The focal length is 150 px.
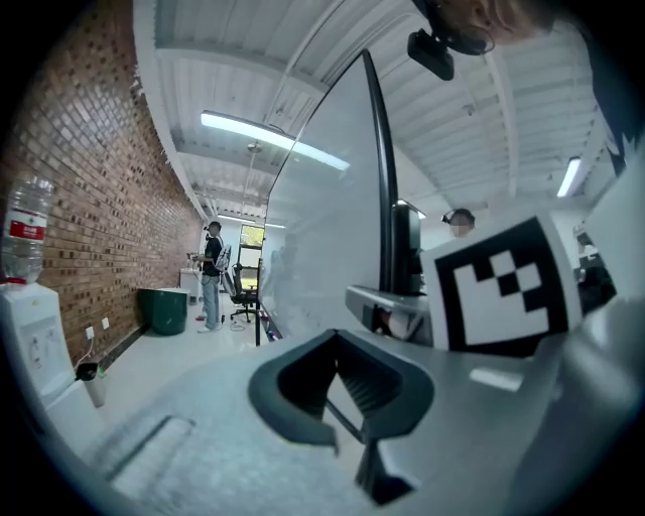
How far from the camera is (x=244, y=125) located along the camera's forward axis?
3.136 ft

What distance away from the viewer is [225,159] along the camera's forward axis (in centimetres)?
163.3

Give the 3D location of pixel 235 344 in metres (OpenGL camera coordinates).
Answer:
(-1.044, -1.006, -1.446)

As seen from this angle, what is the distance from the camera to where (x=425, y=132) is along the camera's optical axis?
120.2 cm

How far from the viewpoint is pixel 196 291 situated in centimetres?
232.3

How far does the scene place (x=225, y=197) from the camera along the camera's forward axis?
2.627 m

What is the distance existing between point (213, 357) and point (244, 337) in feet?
1.871

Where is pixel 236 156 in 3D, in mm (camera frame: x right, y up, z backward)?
(-1254, 1386, -1708)

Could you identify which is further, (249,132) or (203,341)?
(203,341)

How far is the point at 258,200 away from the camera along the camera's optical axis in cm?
294.5

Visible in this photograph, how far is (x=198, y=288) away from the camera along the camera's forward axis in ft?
7.683

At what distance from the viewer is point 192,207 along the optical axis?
2.409m

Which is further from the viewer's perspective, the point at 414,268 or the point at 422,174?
the point at 422,174

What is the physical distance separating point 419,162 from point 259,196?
2.967 metres

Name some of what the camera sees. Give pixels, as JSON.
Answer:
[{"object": "whiteboard", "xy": [323, 223]}]

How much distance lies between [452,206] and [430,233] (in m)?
0.782

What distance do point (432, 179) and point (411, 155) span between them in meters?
0.686

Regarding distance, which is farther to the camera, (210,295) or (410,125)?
(210,295)
